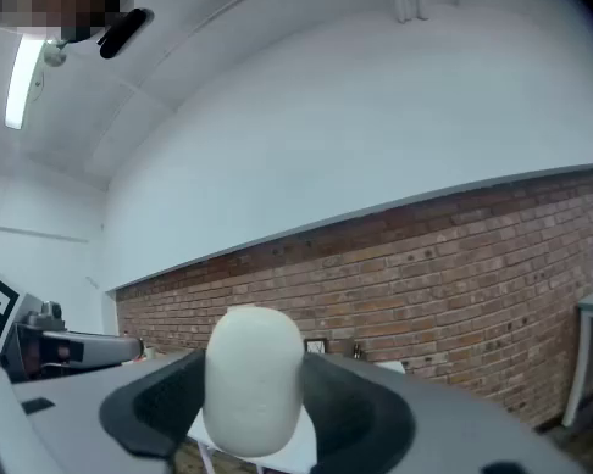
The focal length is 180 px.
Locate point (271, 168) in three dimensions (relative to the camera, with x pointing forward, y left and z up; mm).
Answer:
(947, 122, 358)

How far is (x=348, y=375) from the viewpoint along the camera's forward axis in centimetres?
6.4

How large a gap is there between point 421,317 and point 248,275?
898 mm

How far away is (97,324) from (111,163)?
6.604 ft

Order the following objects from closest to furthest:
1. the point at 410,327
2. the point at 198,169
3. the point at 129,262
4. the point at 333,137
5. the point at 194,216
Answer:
the point at 410,327 < the point at 333,137 < the point at 194,216 < the point at 198,169 < the point at 129,262

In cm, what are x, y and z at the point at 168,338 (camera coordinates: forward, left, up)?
(109.4, 98.9, -78.1)

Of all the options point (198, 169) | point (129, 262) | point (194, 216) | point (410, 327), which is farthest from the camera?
point (129, 262)

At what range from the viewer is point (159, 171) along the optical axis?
1308 millimetres

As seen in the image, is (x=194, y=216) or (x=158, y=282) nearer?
(x=194, y=216)

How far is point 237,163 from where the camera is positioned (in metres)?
1.03

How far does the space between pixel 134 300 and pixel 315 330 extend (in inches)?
69.64

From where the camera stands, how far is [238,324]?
84 mm

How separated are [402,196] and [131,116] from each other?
2369mm

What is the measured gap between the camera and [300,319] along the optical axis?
2.846 ft

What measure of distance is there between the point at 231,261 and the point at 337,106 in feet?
3.48

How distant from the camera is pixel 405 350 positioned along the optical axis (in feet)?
2.29

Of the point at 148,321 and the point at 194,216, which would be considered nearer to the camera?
the point at 194,216

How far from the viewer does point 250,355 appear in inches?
2.87

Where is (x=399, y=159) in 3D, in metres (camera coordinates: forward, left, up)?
(0.771, -0.454, 0.347)

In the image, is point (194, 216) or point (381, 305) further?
point (194, 216)

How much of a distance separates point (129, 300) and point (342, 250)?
205.7 centimetres

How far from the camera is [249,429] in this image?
61mm

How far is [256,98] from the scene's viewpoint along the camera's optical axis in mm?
1120
